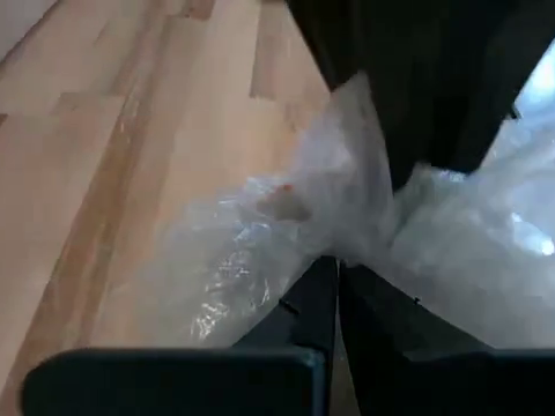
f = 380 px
So how far away from us is the point at (248, 119) in this picture?
Answer: 11.0 in.
the depth at the point at (57, 180)?
Answer: 9.2 in.
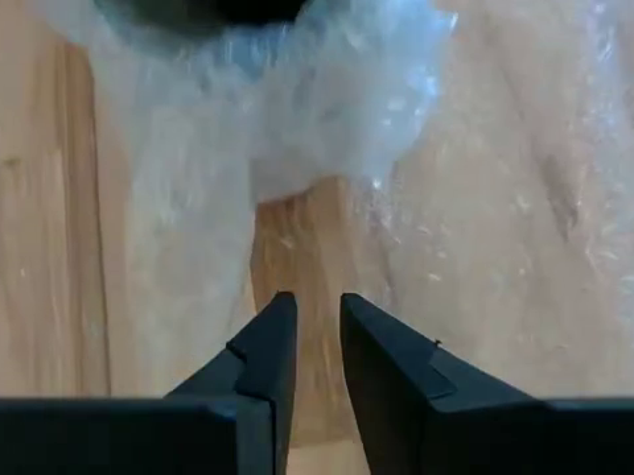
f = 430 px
So how far away from us is the point at (507, 209) in this picture?
Answer: 7.6 in.
the depth at the point at (621, 197)?
Answer: 7.6 in.
